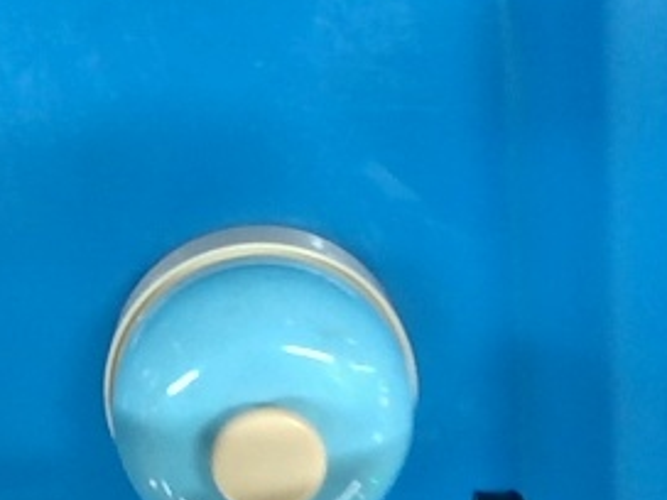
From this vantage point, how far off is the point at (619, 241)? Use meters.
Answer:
0.179 meters
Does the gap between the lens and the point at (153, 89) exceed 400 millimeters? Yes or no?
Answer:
no
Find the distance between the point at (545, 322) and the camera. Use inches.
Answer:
7.9 inches
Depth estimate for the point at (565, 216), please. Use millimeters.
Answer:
188 millimeters
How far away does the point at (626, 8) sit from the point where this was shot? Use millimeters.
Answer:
167 millimeters
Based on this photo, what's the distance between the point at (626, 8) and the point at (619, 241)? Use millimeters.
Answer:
42 millimeters
